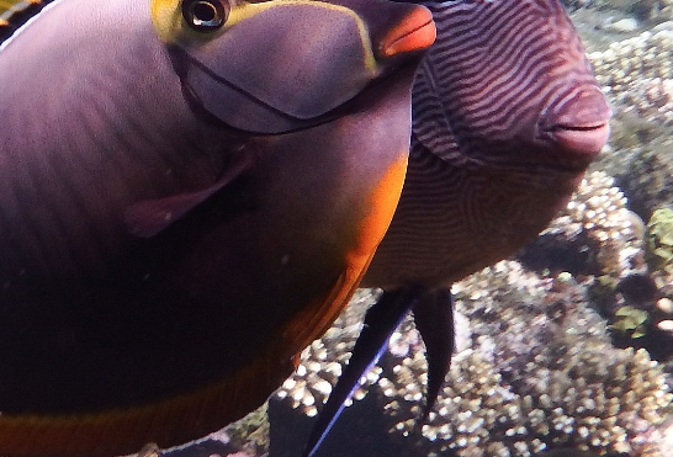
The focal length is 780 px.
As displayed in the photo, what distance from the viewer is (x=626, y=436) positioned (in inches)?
149

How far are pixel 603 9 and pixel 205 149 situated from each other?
6.86 meters

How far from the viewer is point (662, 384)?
12.8ft

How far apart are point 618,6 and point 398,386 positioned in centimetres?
442

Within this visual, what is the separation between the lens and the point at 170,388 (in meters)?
0.56

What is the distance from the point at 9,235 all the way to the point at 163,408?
17 cm

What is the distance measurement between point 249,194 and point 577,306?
3.83 m

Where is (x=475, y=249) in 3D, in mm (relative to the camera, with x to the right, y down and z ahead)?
(134, 19, 840)

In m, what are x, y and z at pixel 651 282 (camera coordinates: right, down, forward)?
(1.54, 0.25, 4.35)

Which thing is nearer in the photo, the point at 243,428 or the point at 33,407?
the point at 33,407

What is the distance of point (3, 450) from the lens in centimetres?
59

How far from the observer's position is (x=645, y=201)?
462 centimetres

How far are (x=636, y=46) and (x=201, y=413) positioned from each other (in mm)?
5752

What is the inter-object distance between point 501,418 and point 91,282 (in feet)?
11.4

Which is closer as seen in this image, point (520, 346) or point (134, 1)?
point (134, 1)

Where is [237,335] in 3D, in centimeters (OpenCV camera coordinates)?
(-7, 7, 54)

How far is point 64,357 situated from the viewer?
0.55 meters

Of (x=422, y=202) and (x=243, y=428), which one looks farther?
(x=243, y=428)

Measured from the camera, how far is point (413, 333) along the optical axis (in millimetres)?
4161

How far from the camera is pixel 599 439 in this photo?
3.77 metres

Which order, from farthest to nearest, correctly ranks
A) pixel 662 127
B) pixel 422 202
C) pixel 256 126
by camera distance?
pixel 662 127 → pixel 422 202 → pixel 256 126

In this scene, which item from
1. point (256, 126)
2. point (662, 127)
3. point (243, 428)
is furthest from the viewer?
point (662, 127)

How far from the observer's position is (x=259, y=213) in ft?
1.66
